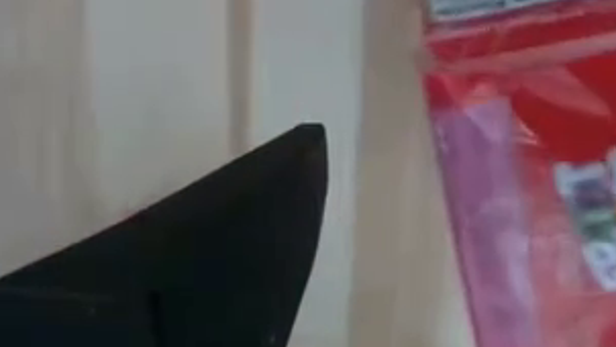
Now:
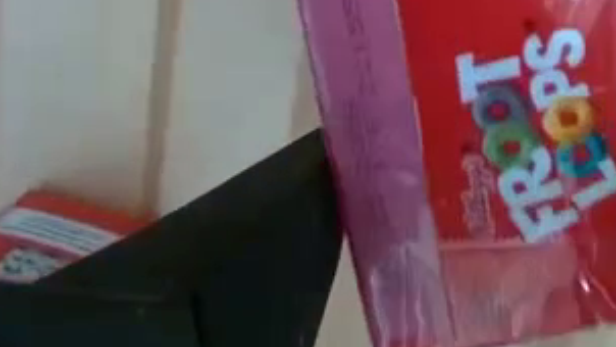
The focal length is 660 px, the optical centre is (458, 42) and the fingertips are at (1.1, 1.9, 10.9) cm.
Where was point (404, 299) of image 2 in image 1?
[510, 330]
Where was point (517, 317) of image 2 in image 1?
[595, 341]
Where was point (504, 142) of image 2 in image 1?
[591, 224]
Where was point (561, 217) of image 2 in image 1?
out of view
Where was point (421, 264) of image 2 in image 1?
[523, 307]
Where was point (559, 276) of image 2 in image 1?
out of view
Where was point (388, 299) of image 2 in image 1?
[496, 330]
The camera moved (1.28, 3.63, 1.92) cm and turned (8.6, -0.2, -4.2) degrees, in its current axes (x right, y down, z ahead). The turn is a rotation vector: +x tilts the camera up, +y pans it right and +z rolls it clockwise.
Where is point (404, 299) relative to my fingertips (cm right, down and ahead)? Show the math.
Match in image 1: (510, 330)
Lens distortion: small
Corrected for the turn = (510, 330) rotated by (-8.6, 0.2, 4.2) degrees = (490, 461)
Disparity in y = 461 - 299 = 162 px
Pixels from centre = 461 - 42 = 419 px
Depth = (focal length · move down - pixels from centre · move ahead) / disparity = (660 · 3.63 - 419 · 1.92) / 162 = (2395.8 - 804.48) / 162 = 1591.32 / 162 = 9.8 cm
Right of the camera = (x - centre x) · depth / focal length = (404 - 458) · 9.8 / 660 = -0.8 cm
Down from the camera = (y - centre y) · depth / focal length = (299 - 42) · 9.8 / 660 = 3.8 cm
Offset = (right, down, depth) - fingertips = (-0.8, 3.8, 9.8) - (1.1, 1.9, 10.9) = (-1.9, 1.9, -1.1) cm
Between the fingers? maybe
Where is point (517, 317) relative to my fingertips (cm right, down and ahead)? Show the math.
Match in image 1: (595, 341)
Lens distortion: small
Corrected for the turn = (595, 341) rotated by (-8.6, 0.2, 4.2) degrees = (581, 481)
Disparity in y = 481 - 317 = 164 px
Pixels from centre = 481 - 42 = 439 px
Depth = (focal length · move down - pixels from centre · move ahead) / disparity = (660 · 3.63 - 439 · 1.92) / 164 = (2395.8 - 842.88) / 164 = 1552.92 / 164 = 9.5 cm
Right of the camera = (x - centre x) · depth / focal length = (517 - 458) · 9.5 / 660 = 0.8 cm
Down from the camera = (y - centre y) · depth / focal length = (317 - 42) · 9.5 / 660 = 4.0 cm
Offset = (right, down, depth) - fingertips = (0.8, 4.0, 9.5) - (1.1, 1.9, 10.9) = (-0.3, 2.1, -1.4) cm
Between the fingers? maybe
